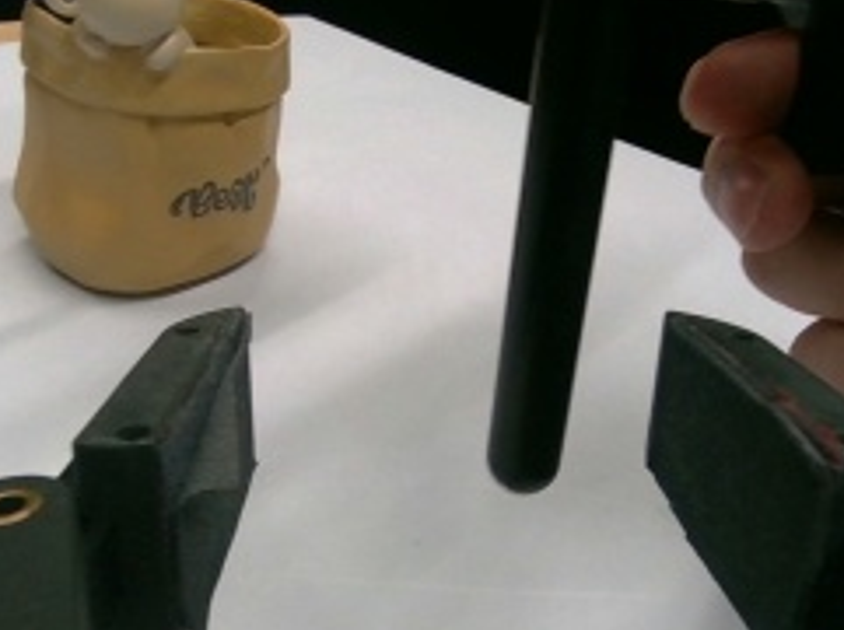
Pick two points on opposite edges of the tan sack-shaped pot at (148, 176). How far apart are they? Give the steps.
True span ≈ 7.4 cm
Edges: (24, 135), (273, 146)
Apparent span = sqrt((273 - 24)^2 + (146 - 135)^2) = 249 px
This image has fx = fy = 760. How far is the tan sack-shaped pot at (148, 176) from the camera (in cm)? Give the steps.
Depth = focal length * true span / apparent span = 760 * 7.4 / 249 = 22.6 cm
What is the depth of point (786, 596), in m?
0.074
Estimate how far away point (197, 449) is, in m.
0.076
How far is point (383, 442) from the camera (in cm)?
21.1
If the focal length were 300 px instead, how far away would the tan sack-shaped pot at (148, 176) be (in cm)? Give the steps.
Depth = focal length * true span / apparent span = 300 * 7.4 / 249 = 8.9 cm
